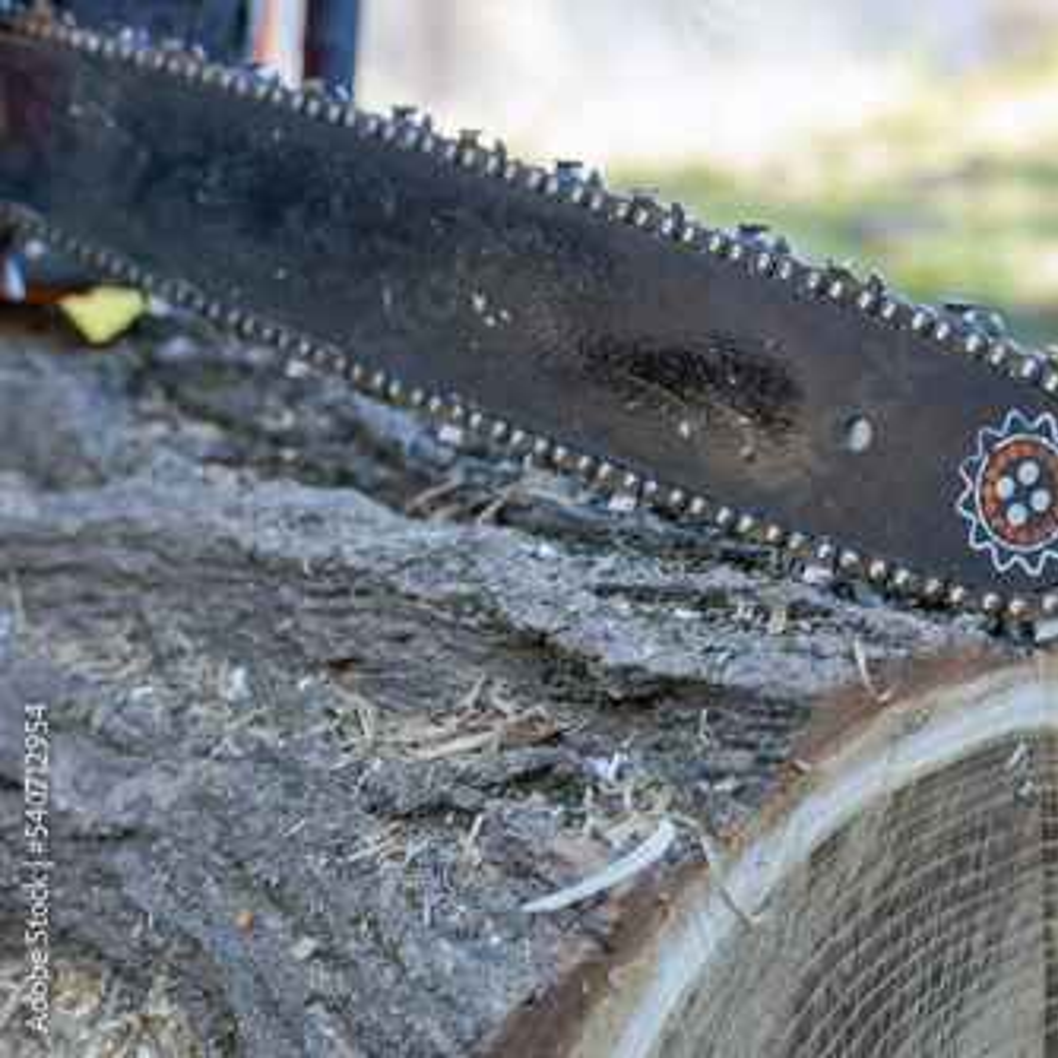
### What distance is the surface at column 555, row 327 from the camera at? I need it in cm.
Depth: 55.1 cm.

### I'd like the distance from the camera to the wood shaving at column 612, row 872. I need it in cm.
Around 43.8 cm.

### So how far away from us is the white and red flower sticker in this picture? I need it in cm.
Somewhere near 49.9 cm.

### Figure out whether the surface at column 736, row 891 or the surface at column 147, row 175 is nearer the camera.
The surface at column 736, row 891 is in front.

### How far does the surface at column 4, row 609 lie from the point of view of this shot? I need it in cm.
Looks like 60.0 cm.

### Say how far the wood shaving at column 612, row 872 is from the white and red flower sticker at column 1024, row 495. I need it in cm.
Approximately 13.6 cm.

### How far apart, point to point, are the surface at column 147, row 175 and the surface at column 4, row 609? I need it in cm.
Roughly 14.1 cm.

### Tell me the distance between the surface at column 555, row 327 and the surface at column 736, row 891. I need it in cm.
It comes to 17.5 cm.

